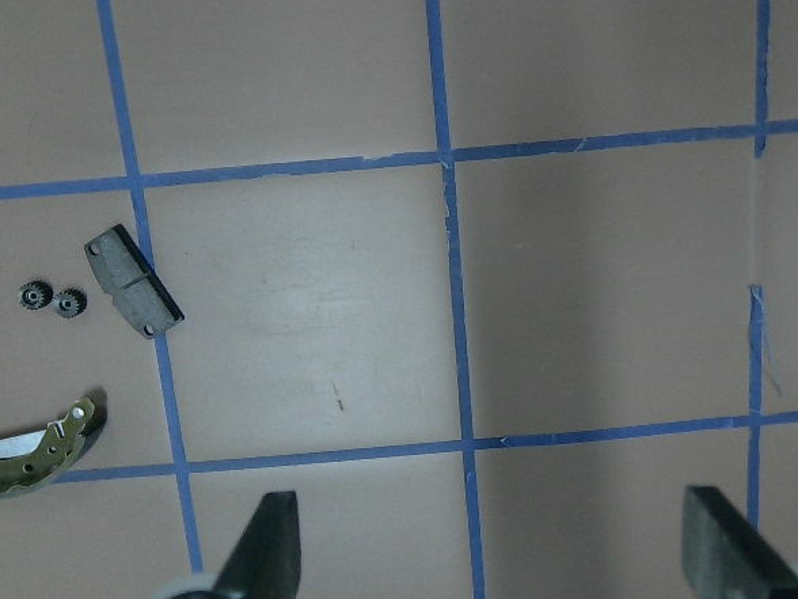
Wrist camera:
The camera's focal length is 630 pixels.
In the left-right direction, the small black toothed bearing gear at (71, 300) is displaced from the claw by 30.2 cm to the left.
